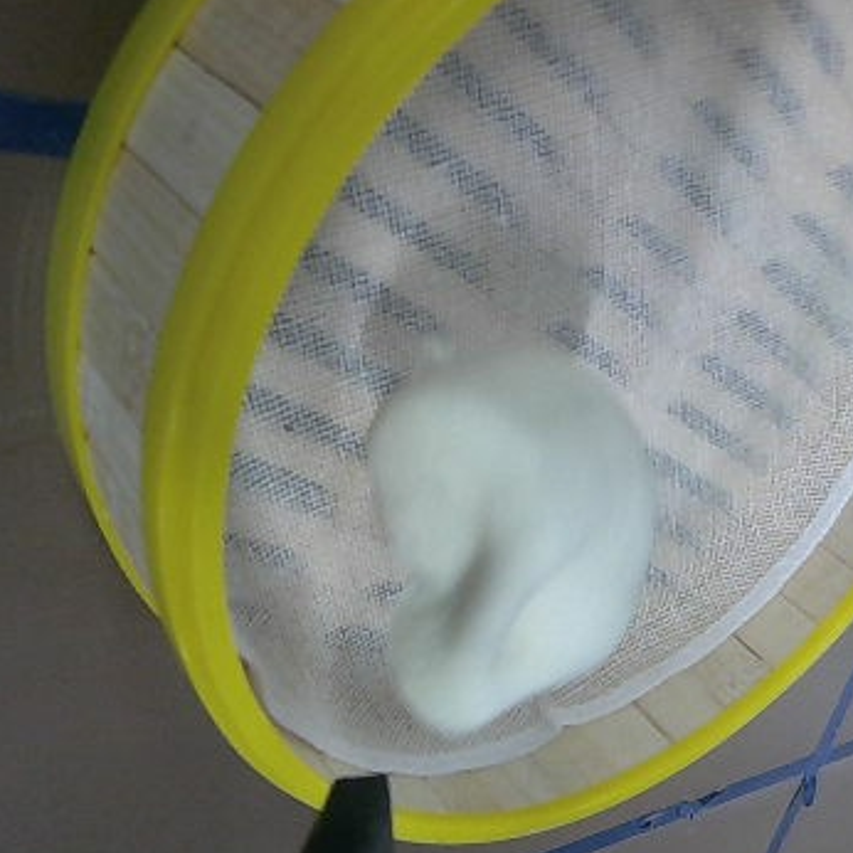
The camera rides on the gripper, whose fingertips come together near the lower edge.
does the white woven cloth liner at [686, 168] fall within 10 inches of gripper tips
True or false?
true
